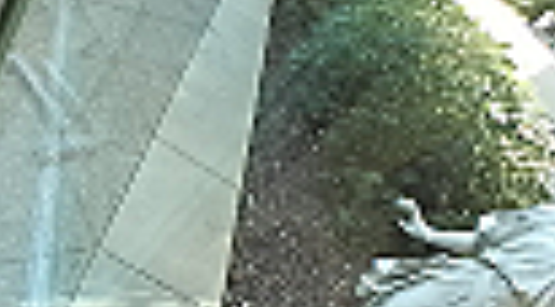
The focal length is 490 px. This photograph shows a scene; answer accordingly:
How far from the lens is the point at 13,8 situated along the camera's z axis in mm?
318

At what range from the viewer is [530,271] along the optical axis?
1005 millimetres

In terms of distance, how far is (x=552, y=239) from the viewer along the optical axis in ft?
3.284

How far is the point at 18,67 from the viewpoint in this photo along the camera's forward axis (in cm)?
42.0

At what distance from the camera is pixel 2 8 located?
303 millimetres

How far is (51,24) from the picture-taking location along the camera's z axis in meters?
0.417

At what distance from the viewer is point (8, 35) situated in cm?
34.1
